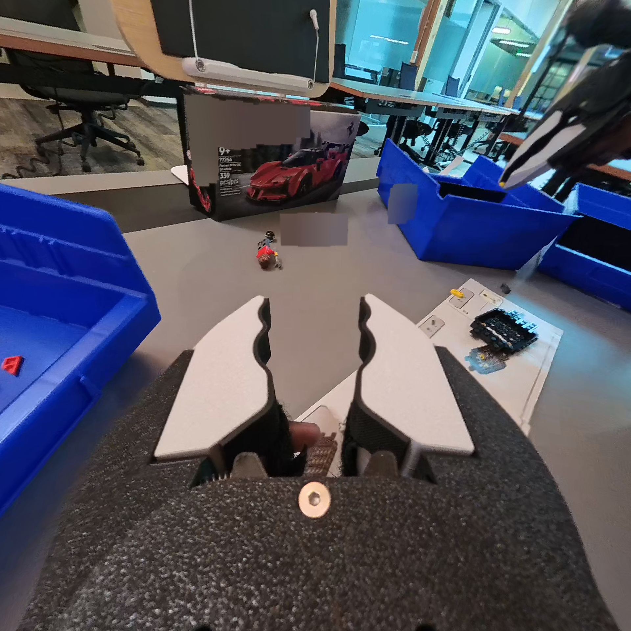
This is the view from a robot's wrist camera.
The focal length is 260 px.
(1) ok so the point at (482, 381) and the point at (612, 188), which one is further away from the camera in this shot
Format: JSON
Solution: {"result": "point at (612, 188)"}
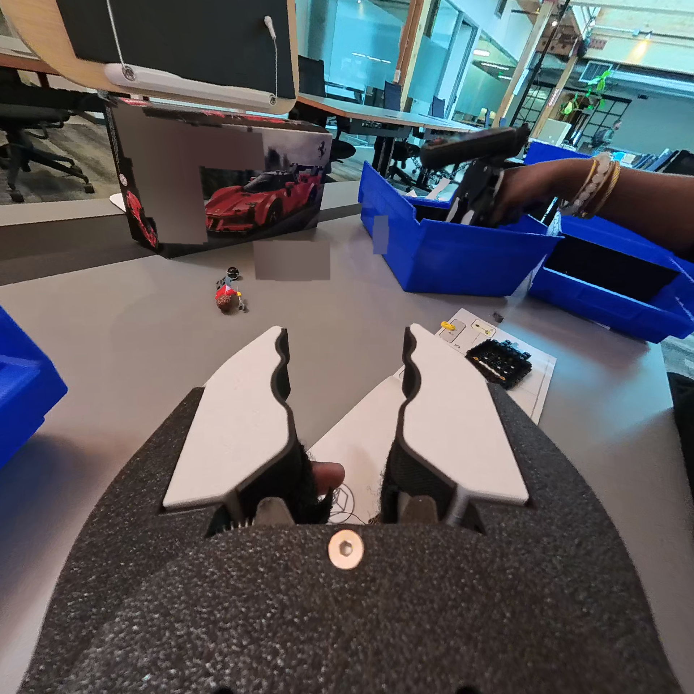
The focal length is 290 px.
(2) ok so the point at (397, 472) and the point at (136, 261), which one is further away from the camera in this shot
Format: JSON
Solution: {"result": "point at (136, 261)"}
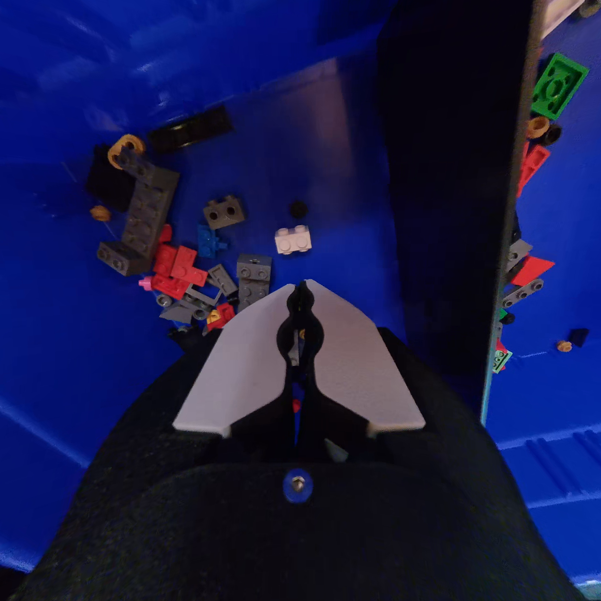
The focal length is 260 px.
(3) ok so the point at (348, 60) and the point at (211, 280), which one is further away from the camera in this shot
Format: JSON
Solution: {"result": "point at (211, 280)"}
